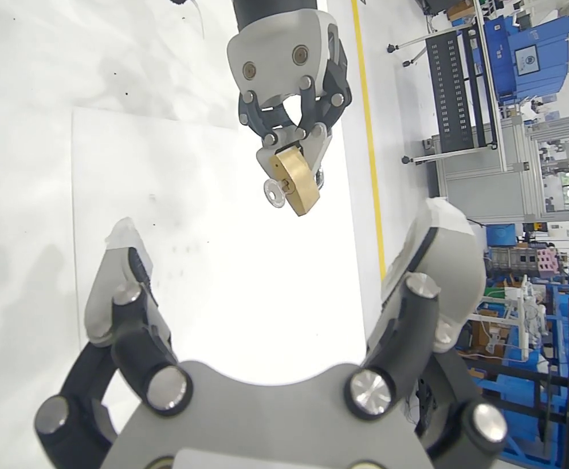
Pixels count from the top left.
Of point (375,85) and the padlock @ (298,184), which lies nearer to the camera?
padlock @ (298,184)
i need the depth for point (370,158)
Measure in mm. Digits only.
2246
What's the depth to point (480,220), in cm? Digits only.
289.6
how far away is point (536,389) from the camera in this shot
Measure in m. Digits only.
1.868
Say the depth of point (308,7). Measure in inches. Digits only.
6.3
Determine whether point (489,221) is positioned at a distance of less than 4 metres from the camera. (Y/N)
Y
